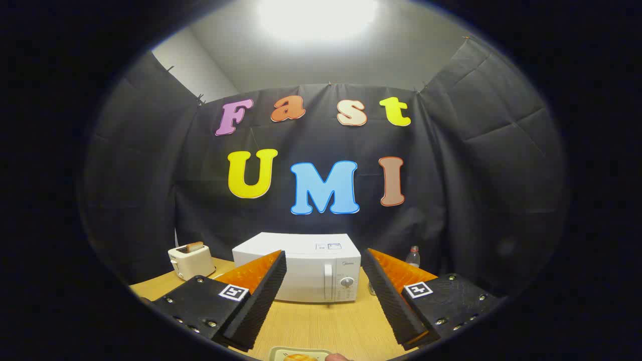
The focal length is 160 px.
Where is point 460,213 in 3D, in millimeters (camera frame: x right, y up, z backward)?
(682, -153, -612)

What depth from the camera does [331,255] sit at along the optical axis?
426 millimetres

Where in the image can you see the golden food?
[299,358]

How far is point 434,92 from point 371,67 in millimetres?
1245

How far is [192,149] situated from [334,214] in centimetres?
105.5

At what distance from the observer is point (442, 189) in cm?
75.1

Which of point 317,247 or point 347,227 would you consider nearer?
point 317,247

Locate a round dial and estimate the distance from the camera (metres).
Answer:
(347, 282), 0.405 metres

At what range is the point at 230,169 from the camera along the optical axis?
33.09 inches

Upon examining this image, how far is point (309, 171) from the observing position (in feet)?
2.78

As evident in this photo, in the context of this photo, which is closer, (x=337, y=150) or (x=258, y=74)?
(x=337, y=150)

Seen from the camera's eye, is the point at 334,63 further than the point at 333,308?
Yes

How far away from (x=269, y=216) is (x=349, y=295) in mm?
596

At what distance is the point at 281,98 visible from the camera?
935 millimetres

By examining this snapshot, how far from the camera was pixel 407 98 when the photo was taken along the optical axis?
3.002 ft

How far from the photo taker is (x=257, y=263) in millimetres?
114

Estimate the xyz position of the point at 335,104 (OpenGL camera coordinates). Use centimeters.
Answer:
(6.0, 59.7, -90.9)

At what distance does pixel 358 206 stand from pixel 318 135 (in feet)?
1.64

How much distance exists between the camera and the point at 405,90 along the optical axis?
0.93 metres
